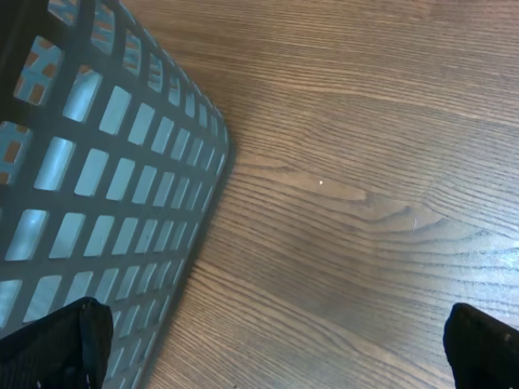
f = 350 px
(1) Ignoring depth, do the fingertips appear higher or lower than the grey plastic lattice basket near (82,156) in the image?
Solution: Lower.
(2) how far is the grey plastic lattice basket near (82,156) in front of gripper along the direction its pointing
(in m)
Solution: ~0.099m.
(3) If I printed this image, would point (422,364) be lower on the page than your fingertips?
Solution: Yes.
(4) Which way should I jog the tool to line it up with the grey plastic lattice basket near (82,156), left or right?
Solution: Left.
